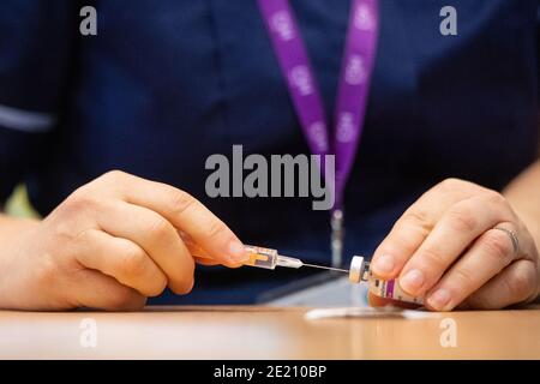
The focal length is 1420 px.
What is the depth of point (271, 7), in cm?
88.4
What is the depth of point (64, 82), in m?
0.91
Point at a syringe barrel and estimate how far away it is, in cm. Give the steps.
Position in the image: (262, 257)
Edges: (246, 251), (276, 261)
Span in the image = √((276 - 246)² + (261 - 251)²) = 32 px
Real span ≈ 1.7 cm
Depth = focal length · real span / span in the image = 1420 · 1.7 / 32 = 75.4 cm
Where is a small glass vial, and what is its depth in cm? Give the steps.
Position in the image: (378, 283)
Edges: (351, 265), (421, 304)
Span in the image = √((421 - 351)² + (304 - 265)²) = 80 px
Real span ≈ 4.1 cm
Depth = focal length · real span / span in the image = 1420 · 4.1 / 80 = 72.8 cm
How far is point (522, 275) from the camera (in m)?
0.75
